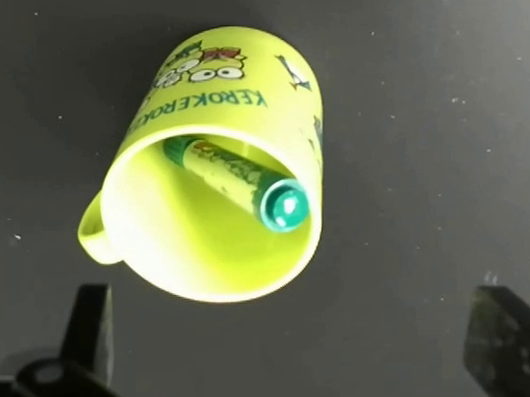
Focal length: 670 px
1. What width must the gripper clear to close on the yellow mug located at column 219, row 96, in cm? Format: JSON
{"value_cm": 8.3}
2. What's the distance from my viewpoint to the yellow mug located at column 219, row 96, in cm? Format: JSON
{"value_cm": 25.4}
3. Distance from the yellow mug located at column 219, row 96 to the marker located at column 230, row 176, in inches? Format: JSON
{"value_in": 1.2}
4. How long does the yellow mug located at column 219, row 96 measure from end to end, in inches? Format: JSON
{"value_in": 4.9}
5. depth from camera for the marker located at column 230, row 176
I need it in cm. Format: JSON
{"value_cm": 26.3}
